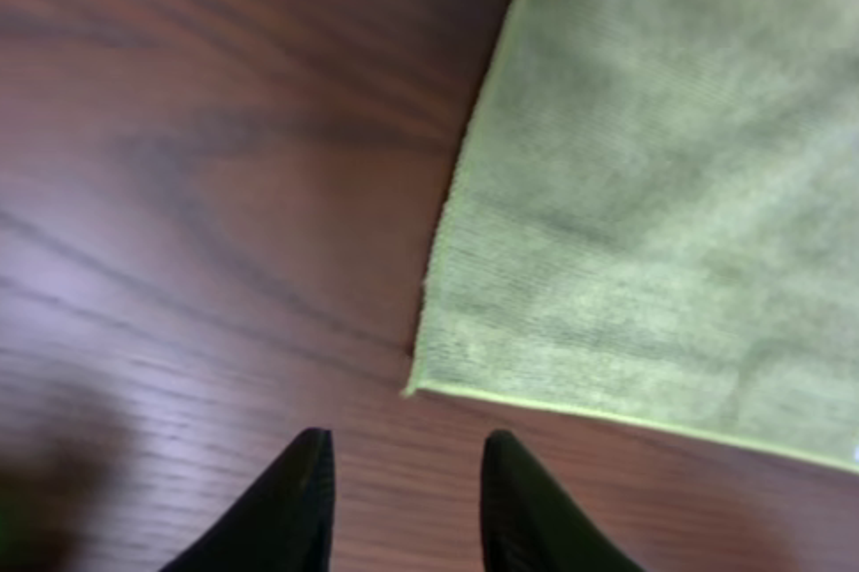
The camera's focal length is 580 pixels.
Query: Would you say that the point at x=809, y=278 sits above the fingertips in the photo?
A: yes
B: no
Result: A
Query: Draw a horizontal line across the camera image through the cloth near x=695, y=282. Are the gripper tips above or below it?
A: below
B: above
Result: A
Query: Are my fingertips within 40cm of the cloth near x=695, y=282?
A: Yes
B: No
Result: A
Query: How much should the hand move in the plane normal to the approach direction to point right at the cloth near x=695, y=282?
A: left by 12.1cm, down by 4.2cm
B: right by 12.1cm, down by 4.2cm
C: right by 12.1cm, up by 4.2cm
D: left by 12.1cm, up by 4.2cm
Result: B
